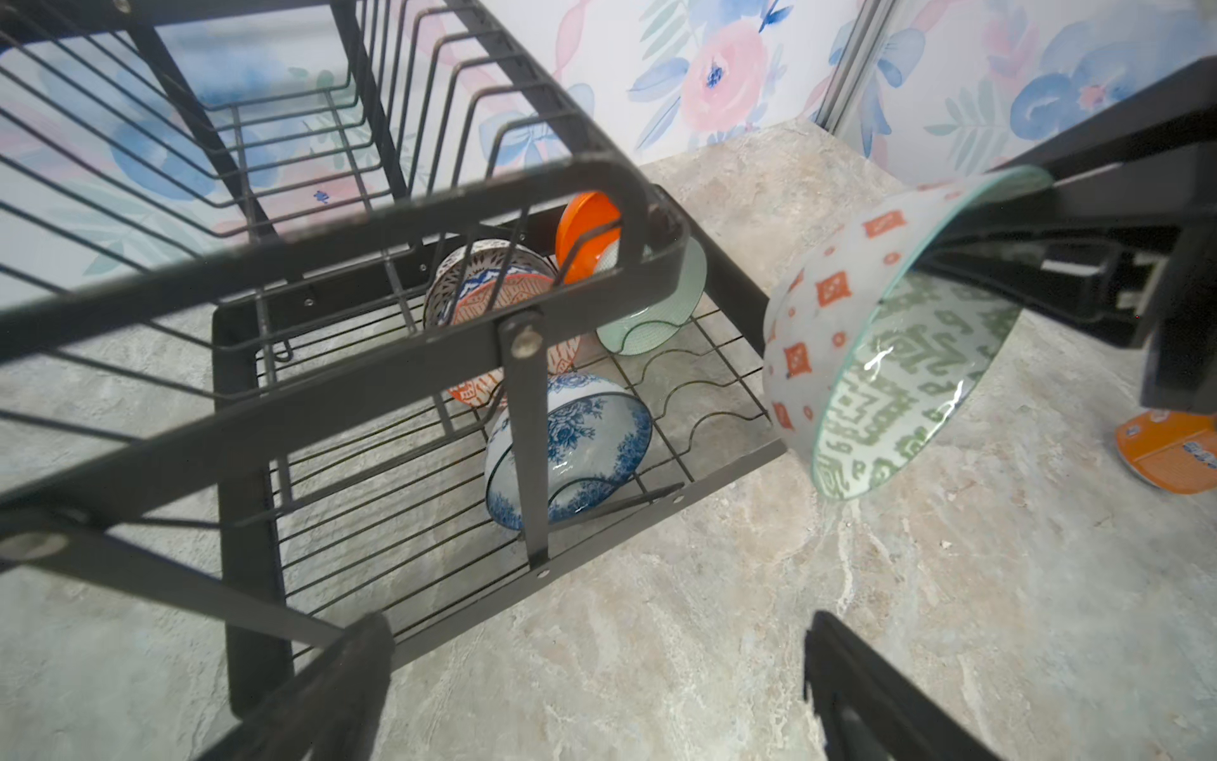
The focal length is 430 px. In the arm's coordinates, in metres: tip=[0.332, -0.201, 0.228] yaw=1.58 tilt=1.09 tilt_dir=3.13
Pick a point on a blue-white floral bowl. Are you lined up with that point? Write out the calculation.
Blue-white floral bowl: at (598, 418)
Where the gripper would land if lowered straight down: (582, 689)
Error right in the image ≈ 0.008 m
Error up in the image ≈ 0.156 m
Image right, in the arm's axes = (cos(yaw), sin(yaw)) = (cos(1.58), sin(1.58)) = (-0.009, 1.000)
Image up, in the arm's axes = (-sin(yaw), cos(yaw)) = (-1.000, -0.009)
Move = error right × image right + error up × image up = 0.008 × (-0.009, 1.000) + 0.156 × (-1.000, -0.009) = (-0.156, 0.007) m
Goal = tip + move = (0.332, -0.201) + (-0.156, 0.007) = (0.176, -0.194) m
Length of the move = √((-0.156)² + 0.007²) = 0.156 m
Lined up (within 0.02 m)? 0.156 ≥ 0.02, so no
